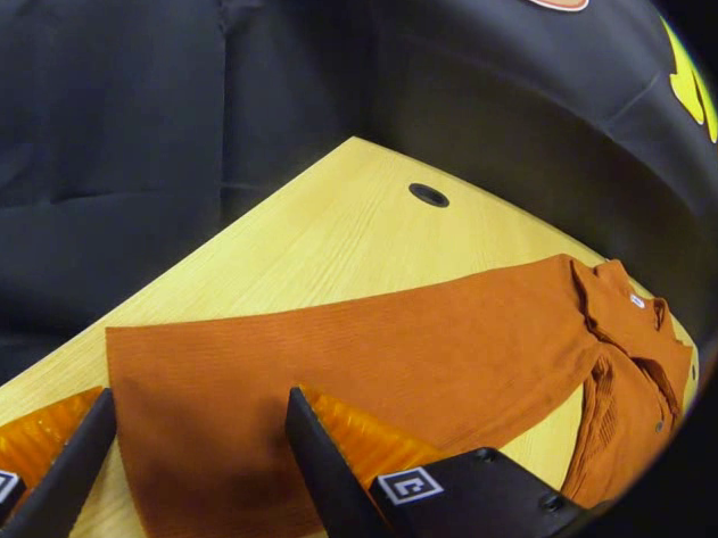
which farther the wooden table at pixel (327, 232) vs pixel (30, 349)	pixel (30, 349)
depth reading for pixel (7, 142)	10.3 inches
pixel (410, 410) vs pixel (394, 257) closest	pixel (410, 410)
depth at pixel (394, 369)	7.7 inches
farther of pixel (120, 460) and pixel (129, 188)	pixel (129, 188)
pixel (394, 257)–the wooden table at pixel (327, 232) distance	2.2 inches
